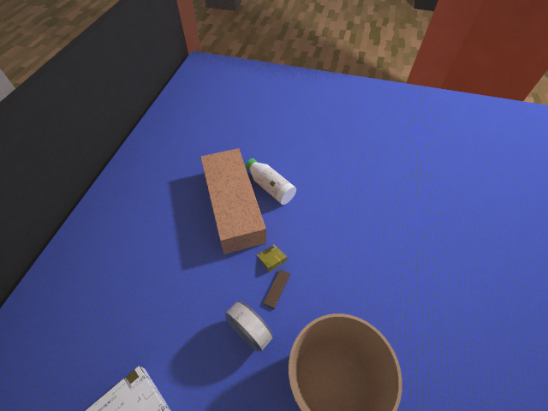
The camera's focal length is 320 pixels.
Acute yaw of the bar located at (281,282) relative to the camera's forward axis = 25 deg
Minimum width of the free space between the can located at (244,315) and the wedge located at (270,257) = 9.0 cm
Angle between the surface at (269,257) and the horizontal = 25 deg
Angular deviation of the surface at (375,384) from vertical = 13 deg
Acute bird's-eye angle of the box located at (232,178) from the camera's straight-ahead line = 17 deg
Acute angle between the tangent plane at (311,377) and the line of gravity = 90 deg
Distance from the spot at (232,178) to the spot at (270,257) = 19.0 cm
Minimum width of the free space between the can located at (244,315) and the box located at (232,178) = 12.0 cm
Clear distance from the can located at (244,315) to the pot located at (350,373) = 4.3 cm
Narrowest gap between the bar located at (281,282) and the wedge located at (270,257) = 0.9 cm
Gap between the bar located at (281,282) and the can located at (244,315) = 3.5 cm
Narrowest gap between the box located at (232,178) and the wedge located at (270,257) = 1.1 cm
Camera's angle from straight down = 35 deg
